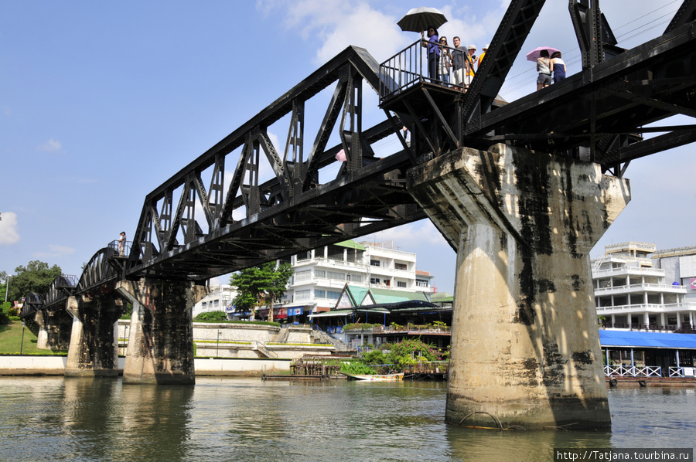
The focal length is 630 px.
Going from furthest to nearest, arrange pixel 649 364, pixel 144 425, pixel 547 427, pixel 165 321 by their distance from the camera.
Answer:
pixel 649 364, pixel 165 321, pixel 144 425, pixel 547 427

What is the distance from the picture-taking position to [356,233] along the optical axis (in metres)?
29.1

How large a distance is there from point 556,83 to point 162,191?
30.0 m

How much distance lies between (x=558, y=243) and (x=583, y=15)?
647 centimetres

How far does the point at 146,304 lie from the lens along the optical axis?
44.1 metres

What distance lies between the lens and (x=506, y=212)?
16.7 metres

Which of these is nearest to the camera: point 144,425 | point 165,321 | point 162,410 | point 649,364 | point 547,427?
point 547,427

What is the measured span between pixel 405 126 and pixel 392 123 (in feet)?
1.34

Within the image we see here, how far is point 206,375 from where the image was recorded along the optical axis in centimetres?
6112

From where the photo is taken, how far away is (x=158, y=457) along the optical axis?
1402cm

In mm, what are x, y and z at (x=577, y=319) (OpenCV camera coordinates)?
(6259, 2417, 17141)

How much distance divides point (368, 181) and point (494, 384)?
26.2 ft

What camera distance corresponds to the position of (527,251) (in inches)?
667

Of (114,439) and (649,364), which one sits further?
(649,364)

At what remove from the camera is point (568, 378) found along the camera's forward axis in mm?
16484

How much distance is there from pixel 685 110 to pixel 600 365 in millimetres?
7458

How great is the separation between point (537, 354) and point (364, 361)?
47.4 metres

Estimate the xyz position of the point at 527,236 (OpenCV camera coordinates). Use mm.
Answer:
(4868, 136, 17000)

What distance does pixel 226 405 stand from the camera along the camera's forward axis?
28203 mm

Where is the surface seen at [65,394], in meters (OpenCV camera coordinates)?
(-16.05, 9.29, 35.66)

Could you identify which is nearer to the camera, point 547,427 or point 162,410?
point 547,427

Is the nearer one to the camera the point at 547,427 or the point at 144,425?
the point at 547,427

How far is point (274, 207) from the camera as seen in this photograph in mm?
25484
